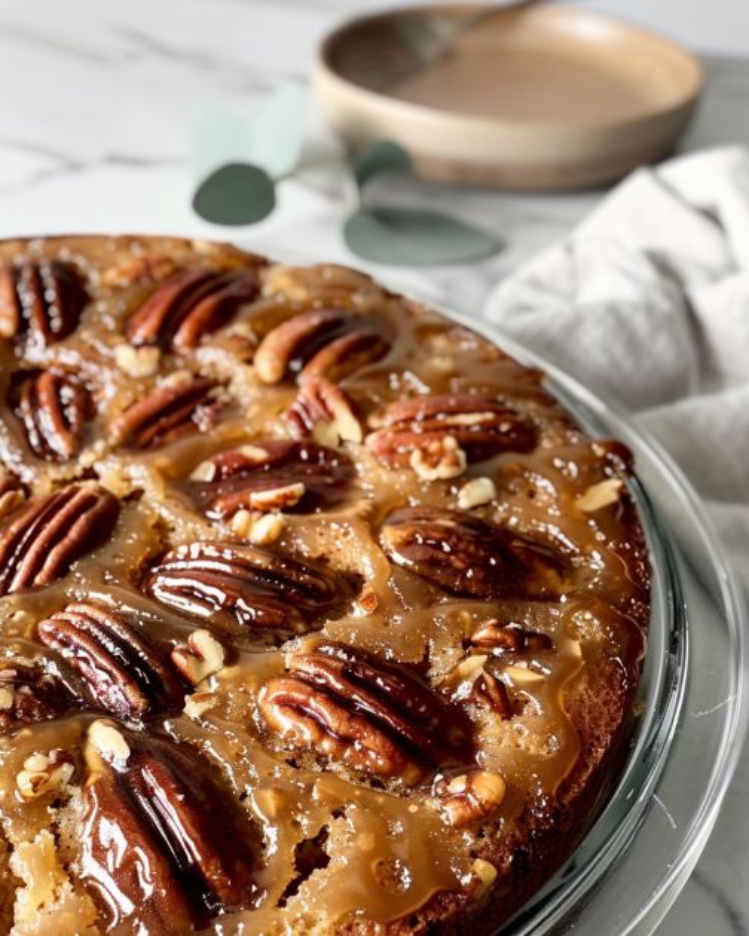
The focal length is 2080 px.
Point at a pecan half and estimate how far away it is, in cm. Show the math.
Position in the image: (248, 586)
Edges: (147, 574), (349, 599)
Span in the image = √((349 - 147)² + (599 - 574)²) = 204 px
Physical span ≈ 3.4 cm
Distance = focal length × physical span / span in the image = 2080 × 3.4 / 204 = 34.7 cm
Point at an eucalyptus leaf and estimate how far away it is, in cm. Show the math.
Position in the image: (413, 238)
Edges: (344, 231), (500, 245)
Span in the image = √((500 - 344)² + (245 - 231)²) = 157 px
Physical span ≈ 3.9 cm
Distance = focal length × physical span / span in the image = 2080 × 3.9 / 157 = 51.7 cm
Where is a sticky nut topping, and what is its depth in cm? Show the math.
Position in the image: (363, 715)
Edges: (266, 684), (470, 749)
Span in the image = √((470 - 266)² + (749 - 684)²) = 214 px
Physical span ≈ 3.3 cm
Distance = focal length × physical span / span in the image = 2080 × 3.3 / 214 = 32.1 cm
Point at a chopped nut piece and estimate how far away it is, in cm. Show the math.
Position in the image: (324, 413)
Edges: (297, 394), (360, 440)
Span in the image = √((360 - 297)² + (440 - 394)²) = 78 px
Physical span ≈ 1.4 cm
Distance = focal length × physical span / span in the image = 2080 × 1.4 / 78 = 37.3 cm
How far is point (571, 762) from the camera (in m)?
0.321
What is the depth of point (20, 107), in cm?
57.2
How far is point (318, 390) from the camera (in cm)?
38.0
